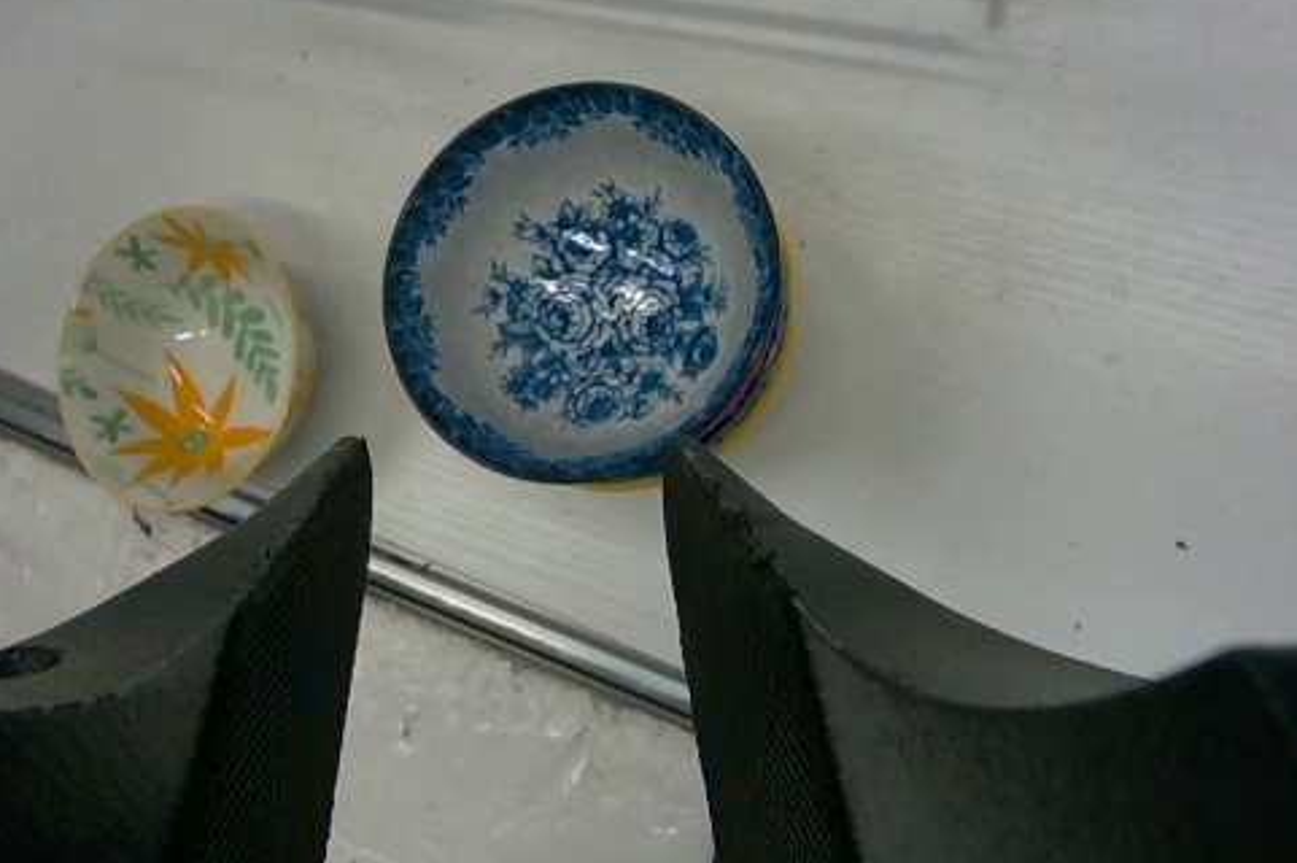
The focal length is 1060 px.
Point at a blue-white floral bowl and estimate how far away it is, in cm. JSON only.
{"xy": [589, 284], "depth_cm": 33.9}
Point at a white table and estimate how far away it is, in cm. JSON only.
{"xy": [1050, 311], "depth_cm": 34.4}
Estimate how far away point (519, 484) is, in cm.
40.6
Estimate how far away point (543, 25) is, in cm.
42.9
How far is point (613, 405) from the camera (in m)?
0.324
